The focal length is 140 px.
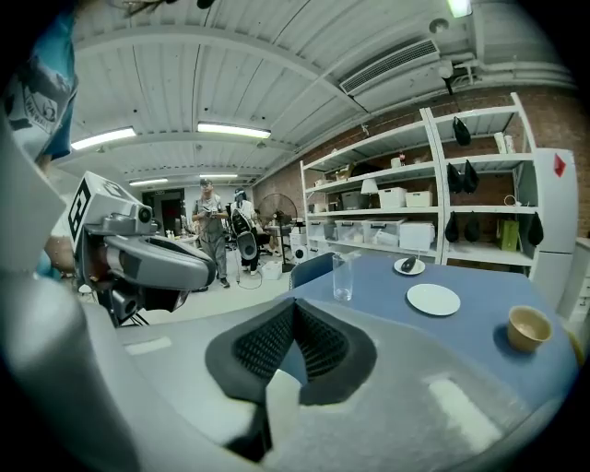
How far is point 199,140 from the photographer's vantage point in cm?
212.1

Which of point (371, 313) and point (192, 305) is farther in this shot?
point (192, 305)

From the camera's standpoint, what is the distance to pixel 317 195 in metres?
2.942

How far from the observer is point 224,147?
2898 mm

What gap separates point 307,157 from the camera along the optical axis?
305.3cm

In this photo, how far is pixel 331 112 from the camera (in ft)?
6.564

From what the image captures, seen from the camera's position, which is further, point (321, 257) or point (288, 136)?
point (288, 136)

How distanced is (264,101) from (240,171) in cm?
313.8

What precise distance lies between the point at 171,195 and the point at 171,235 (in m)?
3.162

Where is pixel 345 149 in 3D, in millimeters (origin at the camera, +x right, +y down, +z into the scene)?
(667, -1049, 1598)

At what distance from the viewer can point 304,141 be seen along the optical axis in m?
3.112

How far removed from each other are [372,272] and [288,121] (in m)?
2.896

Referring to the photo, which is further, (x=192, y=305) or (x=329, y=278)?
(x=192, y=305)

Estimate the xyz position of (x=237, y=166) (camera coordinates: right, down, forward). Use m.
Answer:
(-1.900, -2.186, 4.301)

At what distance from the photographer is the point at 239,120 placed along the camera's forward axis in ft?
6.632

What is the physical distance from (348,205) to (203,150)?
11.616ft

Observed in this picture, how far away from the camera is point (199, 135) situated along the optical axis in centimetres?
206.4

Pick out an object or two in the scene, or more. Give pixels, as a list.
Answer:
- glass (343,277)
